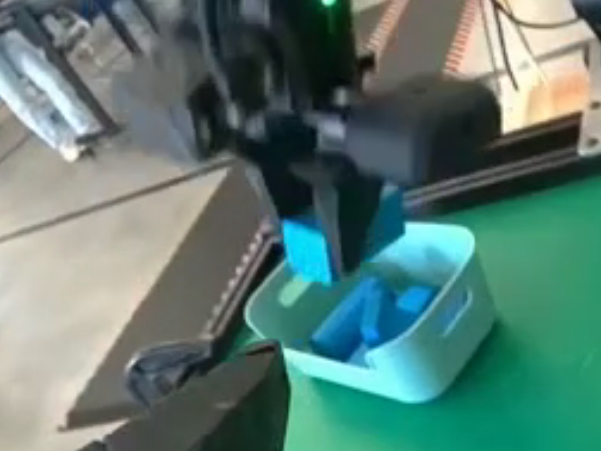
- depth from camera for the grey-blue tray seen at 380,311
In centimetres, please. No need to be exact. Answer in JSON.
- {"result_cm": 51}
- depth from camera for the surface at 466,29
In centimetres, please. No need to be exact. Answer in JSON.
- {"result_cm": 353}
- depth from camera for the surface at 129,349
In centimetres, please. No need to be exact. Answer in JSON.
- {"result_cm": 284}
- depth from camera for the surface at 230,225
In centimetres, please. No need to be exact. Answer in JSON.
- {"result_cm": 323}
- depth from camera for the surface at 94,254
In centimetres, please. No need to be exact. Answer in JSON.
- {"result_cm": 382}
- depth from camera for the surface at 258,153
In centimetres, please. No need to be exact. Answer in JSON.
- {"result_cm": 35}
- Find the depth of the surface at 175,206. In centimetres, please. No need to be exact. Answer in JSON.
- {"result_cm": 376}
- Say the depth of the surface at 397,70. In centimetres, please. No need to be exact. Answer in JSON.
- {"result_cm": 357}
